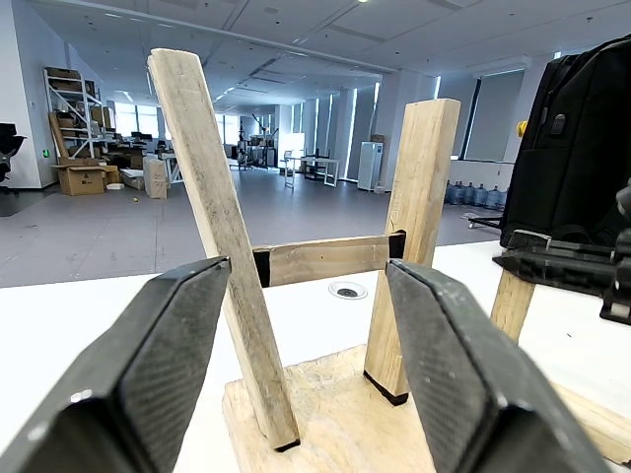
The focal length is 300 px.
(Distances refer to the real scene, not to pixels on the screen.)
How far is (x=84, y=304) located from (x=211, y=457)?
263mm

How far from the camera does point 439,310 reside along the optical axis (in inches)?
2.58

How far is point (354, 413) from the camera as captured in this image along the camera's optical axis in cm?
20.5

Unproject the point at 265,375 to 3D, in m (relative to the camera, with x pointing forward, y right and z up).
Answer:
(0.163, -0.027, -0.068)

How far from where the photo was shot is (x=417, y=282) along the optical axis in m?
0.077

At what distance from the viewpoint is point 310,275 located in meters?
0.181

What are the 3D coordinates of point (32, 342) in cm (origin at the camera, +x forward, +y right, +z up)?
(28.0, -26.7, -8.6)

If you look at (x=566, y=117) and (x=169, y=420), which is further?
(x=566, y=117)

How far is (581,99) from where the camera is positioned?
0.540 metres

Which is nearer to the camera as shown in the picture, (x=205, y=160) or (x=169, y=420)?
(x=169, y=420)

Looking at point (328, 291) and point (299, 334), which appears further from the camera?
point (328, 291)

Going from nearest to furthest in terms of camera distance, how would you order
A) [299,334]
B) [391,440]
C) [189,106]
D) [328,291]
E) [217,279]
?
[217,279] < [189,106] < [391,440] < [299,334] < [328,291]

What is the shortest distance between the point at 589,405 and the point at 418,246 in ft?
0.643

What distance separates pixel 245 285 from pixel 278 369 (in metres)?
0.053

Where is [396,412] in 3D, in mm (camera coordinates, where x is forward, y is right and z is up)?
(210, 57, -112)

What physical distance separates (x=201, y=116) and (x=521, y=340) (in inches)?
15.57

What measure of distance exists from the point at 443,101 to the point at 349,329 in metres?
0.243

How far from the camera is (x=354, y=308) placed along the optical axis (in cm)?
38.9

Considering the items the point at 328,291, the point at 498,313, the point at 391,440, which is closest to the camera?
the point at 391,440

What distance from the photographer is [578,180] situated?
561 millimetres

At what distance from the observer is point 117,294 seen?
14.72 inches

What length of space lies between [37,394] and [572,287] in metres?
0.405

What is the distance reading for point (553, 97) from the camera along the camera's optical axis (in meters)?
0.586
